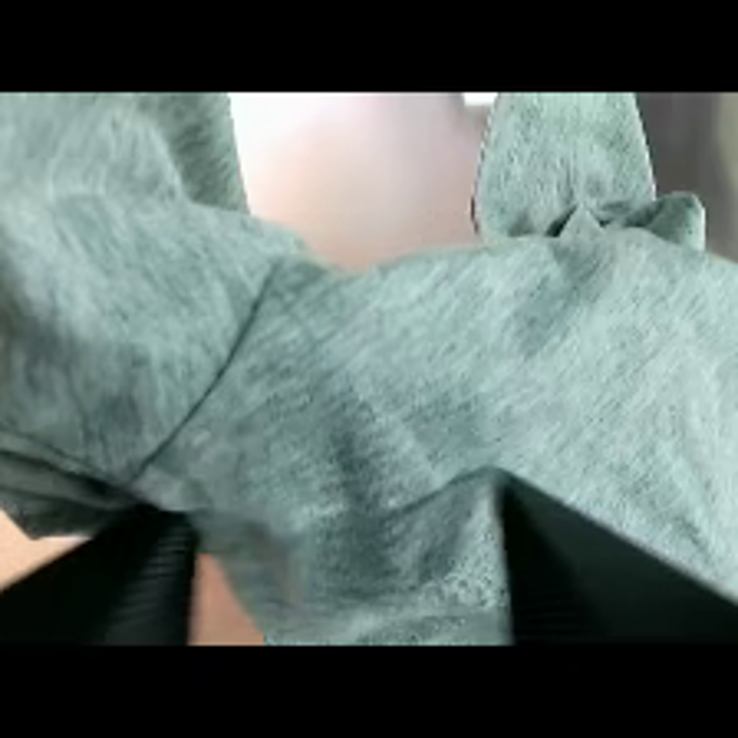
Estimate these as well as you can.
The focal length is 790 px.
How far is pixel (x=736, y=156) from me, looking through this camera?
Seen from the camera, pixel (x=736, y=156) lies at a depth of 12.5 inches.
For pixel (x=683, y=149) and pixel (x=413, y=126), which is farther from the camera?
Ranking pixel (x=683, y=149) and pixel (x=413, y=126) by depth, the farther comes out as pixel (x=683, y=149).
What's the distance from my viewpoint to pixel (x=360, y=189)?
Pixel (x=360, y=189) appears at a camera distance of 8.0 inches.
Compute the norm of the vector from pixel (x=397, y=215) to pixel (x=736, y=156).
As the crow flies, pixel (x=397, y=215) to pixel (x=736, y=156) is 7.3 inches.
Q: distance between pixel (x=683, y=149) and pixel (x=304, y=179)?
The vector from pixel (x=683, y=149) to pixel (x=304, y=179) has a length of 6.8 inches.
